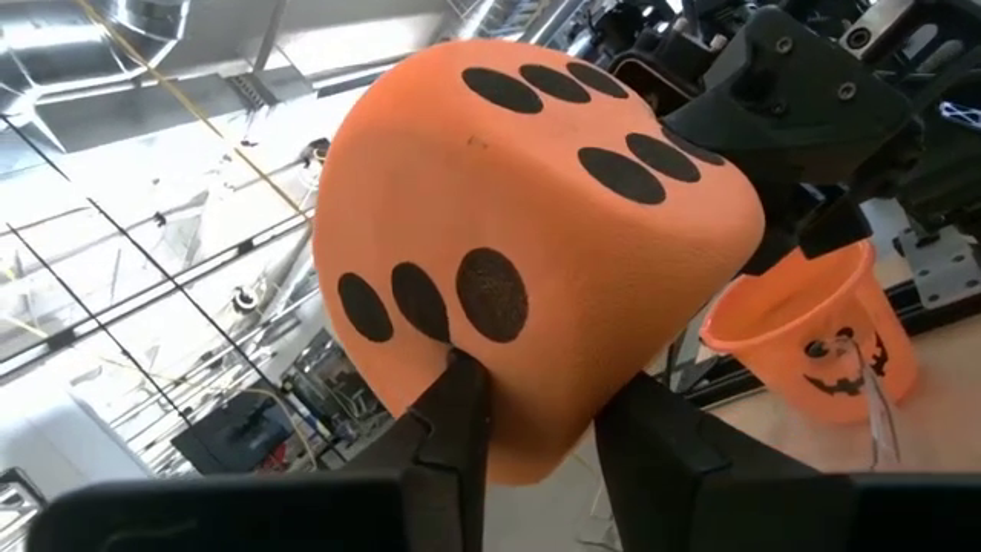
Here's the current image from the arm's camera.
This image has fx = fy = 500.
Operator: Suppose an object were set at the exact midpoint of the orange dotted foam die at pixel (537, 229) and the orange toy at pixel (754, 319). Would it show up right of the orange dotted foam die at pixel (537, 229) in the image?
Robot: yes
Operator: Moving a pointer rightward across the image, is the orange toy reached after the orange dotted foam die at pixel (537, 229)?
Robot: yes
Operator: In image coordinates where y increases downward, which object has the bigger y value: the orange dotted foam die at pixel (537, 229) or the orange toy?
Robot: the orange toy
